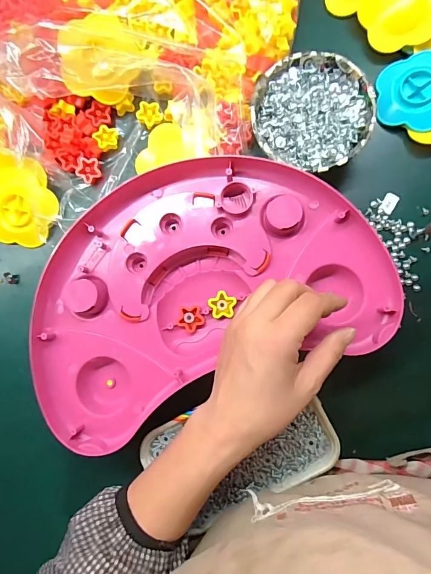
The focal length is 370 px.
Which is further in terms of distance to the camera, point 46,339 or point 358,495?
point 46,339

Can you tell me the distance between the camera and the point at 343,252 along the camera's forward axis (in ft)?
1.12

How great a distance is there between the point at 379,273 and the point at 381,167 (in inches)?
4.91

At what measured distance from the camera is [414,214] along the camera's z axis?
0.37m

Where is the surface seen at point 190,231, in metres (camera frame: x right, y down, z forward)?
(-0.024, -0.055, 0.358)

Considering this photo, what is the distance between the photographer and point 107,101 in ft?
1.27

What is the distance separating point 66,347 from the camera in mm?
359

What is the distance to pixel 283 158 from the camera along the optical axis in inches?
13.93

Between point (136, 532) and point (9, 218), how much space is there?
1.056ft

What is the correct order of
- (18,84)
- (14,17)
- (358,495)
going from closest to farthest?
(358,495)
(18,84)
(14,17)

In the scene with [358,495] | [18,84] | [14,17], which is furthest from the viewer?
[14,17]

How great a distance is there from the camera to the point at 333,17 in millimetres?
389

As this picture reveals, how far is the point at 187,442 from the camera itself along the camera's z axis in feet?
0.90

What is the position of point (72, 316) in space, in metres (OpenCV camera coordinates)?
(-0.142, 0.030, 0.363)

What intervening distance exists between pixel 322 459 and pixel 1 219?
16.03 inches

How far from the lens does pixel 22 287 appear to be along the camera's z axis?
407 mm

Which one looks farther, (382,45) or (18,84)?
(382,45)

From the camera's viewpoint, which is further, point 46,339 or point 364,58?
point 364,58

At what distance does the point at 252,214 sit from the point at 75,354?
8.68 inches

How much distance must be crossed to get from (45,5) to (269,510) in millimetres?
519

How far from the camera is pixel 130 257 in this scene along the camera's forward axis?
0.36 m

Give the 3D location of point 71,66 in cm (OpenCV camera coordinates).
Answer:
(-14.1, -21.6, 35.6)

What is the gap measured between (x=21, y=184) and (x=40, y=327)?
0.15 m
